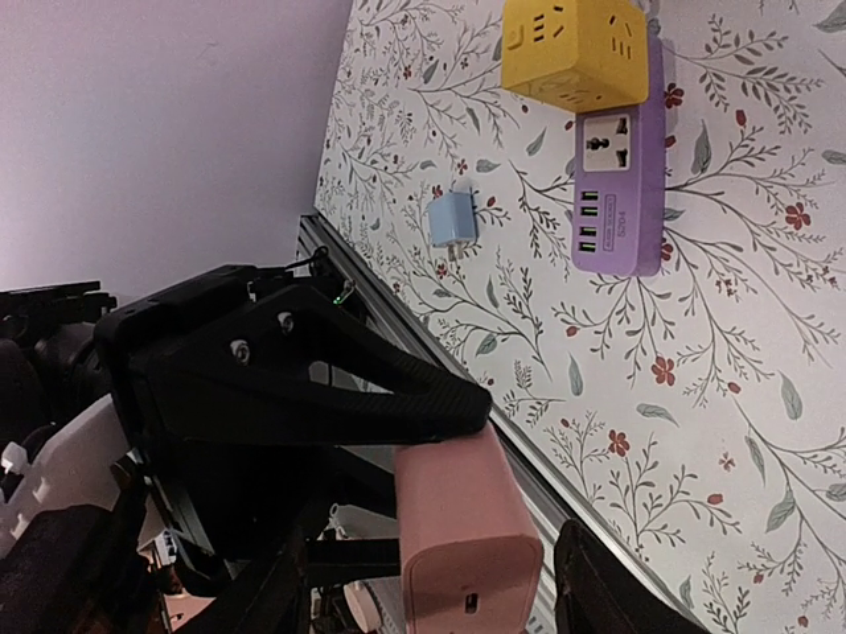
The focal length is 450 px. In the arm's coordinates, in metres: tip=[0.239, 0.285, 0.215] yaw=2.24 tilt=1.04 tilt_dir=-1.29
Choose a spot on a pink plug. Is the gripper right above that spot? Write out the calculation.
Pink plug: pixel (469, 542)
Going straight down, the gripper lands at: (748, 384)
Error right in the image ≈ 0.020 m, after correcting for the viewing angle (in raw pixels, the point is left of the landing spot)
Error up in the image ≈ 0.014 m, after correcting for the viewing angle (in raw pixels, the point is below the landing spot)
Image right, in the arm's axes = (cos(yaw), sin(yaw)) = (cos(2.24), sin(2.24)) = (-0.620, 0.784)
Image up, in the arm's axes = (-sin(yaw), cos(yaw)) = (-0.784, -0.620)
Move = error right * image right + error up * image up = 0.020 * (-0.620, 0.784) + 0.014 * (-0.784, -0.620) = (-0.023, 0.007) m
New position = tip + move = (0.239, 0.285) + (-0.023, 0.007) = (0.216, 0.292) m
Length of the move = sqrt((-0.023)^2 + 0.007^2) = 0.024 m
Lined up (within 0.02 m)? 0.024 >= 0.02, so no
